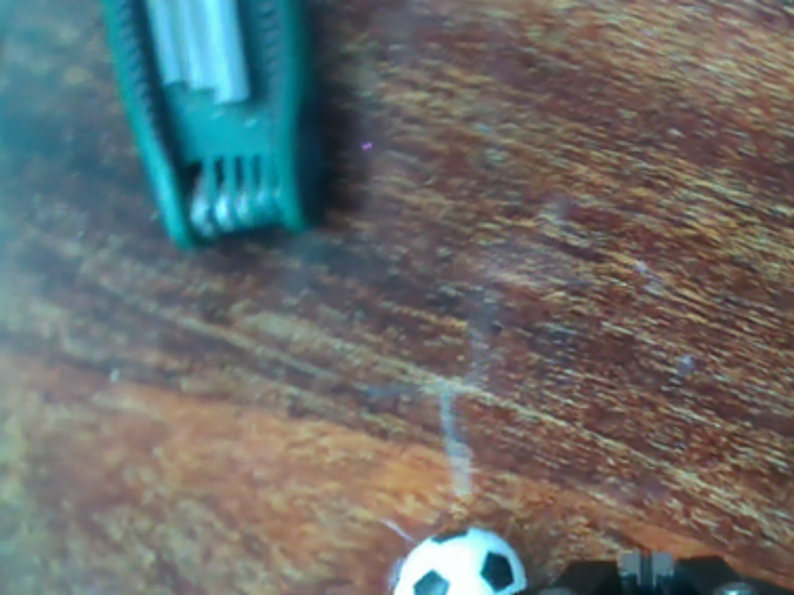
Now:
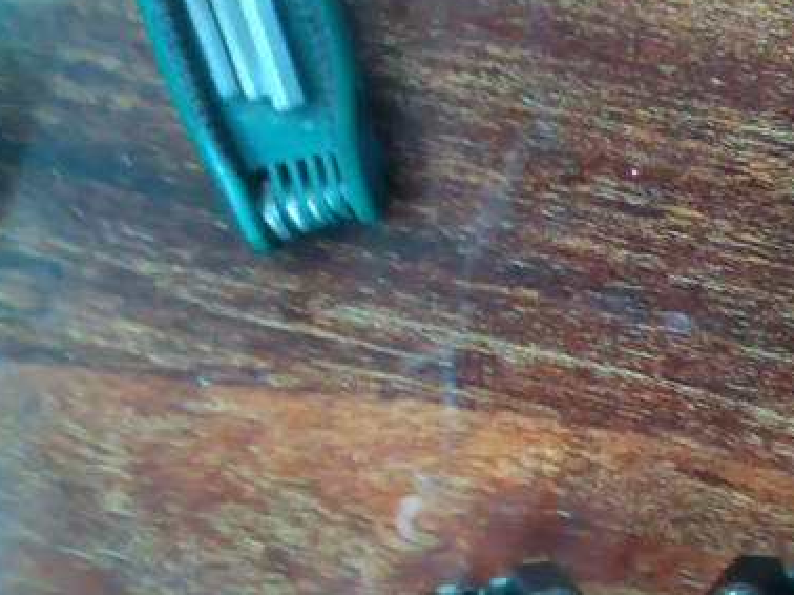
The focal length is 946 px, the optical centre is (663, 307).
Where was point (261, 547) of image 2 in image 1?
[152, 558]
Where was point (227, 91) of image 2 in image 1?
[174, 77]
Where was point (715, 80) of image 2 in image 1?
[674, 131]
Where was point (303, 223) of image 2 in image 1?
[230, 222]
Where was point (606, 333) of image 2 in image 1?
[531, 374]
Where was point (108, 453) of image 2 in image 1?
[8, 437]
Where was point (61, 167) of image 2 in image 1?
[4, 134]
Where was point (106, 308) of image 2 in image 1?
[27, 285]
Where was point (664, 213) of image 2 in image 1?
[606, 258]
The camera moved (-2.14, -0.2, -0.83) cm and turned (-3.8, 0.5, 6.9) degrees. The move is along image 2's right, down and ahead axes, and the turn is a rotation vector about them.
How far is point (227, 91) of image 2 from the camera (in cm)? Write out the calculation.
Same point in image 1: (174, 77)
Lens distortion: small
With the camera's turn undone = (174, 77) rotated by (3.8, -0.5, -6.9) degrees = (127, 71)
Disparity in x = 127 - 227 = -100 px
Pixels from centre = 127 - 663 = -536 px
Depth = (focal length * move right - pixels from centre * move ahead) / disparity = (946 * (-2.14) - (-536) * (-0.83)) / (-100) = (-2024.44 - 444.88) / (-100) = -2469.32 / (-100) = 24.7 cm
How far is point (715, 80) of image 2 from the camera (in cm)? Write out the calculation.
Same point in image 1: (674, 131)
Lens distortion: small
With the camera's turn undone = (674, 131) rotated by (3.8, -0.5, -6.9) degrees = (641, 66)
Disparity in x = 641 - 715 = -74 px
Pixels from centre = 641 - 663 = -22 px
Depth = (focal length * move right - pixels from centre * move ahead) / disparity = (946 * (-2.14) - (-22) * (-0.83)) / (-74) = (-2024.44 - 18.26) / (-74) = -2042.7 / (-74) = 27.6 cm
